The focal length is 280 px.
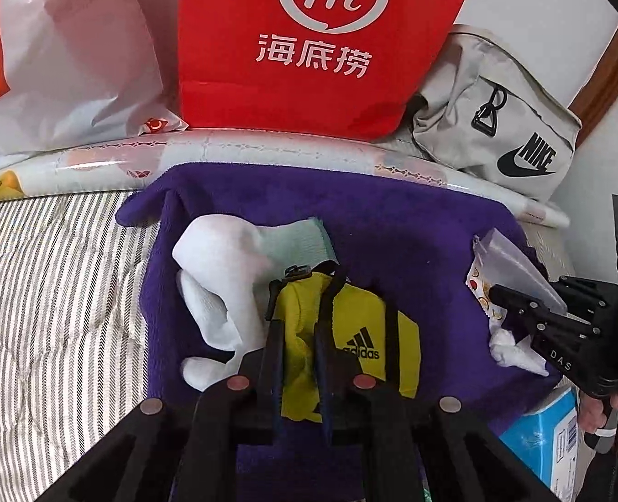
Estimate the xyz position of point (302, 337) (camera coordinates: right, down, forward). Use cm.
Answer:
(-0.2, 3.4, 10.6)

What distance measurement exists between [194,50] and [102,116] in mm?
90

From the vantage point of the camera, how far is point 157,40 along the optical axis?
16.6 centimetres

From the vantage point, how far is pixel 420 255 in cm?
22.8

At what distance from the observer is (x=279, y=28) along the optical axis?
0.164 meters

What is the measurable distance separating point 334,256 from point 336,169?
0.066m

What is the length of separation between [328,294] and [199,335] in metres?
0.077

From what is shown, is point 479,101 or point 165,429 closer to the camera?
point 165,429

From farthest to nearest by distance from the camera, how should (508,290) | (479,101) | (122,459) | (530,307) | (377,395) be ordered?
(479,101) > (508,290) > (530,307) > (377,395) > (122,459)

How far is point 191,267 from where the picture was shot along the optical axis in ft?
0.426

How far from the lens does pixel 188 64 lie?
0.180 meters

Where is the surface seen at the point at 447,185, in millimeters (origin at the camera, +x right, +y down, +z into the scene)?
(133, -63, 241)

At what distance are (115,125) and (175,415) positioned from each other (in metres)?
0.214

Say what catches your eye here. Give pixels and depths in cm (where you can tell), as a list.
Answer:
- blue box [543, 432]
- long rolled sheet [255, 150]: 18.9 cm
- red paper bag [320, 32]: 17.1 cm
- white Miniso bag [50, 68]
- mint cuff [228, 269]: 12.5 cm
- purple towel [393, 232]: 23.0 cm

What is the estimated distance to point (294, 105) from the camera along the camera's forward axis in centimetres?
23.3

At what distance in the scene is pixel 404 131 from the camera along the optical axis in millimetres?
326

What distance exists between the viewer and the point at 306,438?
134 mm

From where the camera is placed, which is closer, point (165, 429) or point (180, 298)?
point (165, 429)
